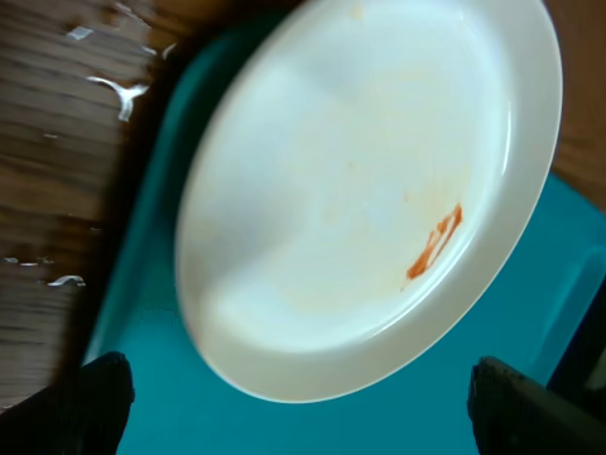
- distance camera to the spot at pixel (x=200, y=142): 6in
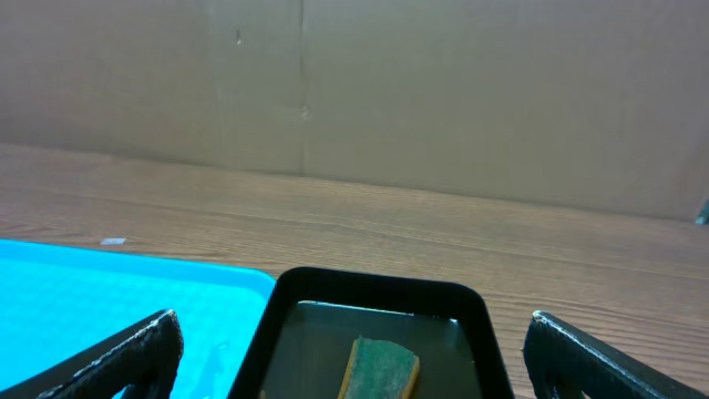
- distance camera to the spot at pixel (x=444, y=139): 23in
